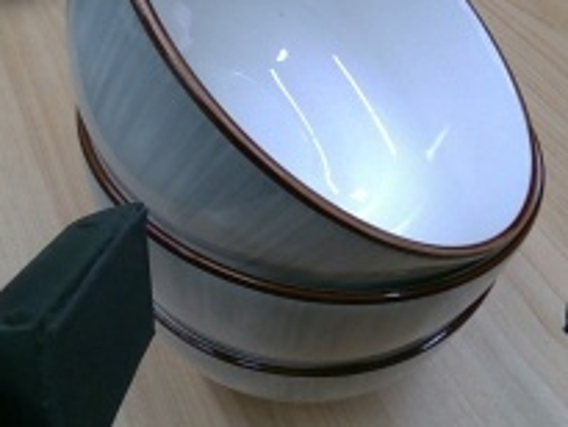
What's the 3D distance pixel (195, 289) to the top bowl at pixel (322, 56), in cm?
~9.5 cm

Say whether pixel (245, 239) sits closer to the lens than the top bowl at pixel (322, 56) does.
Yes

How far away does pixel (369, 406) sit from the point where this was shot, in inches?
Depth: 7.8 in.

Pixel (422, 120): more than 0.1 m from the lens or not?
Yes

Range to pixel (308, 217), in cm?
Maybe 9.7 cm.

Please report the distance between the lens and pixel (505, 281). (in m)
Around 0.229 m.

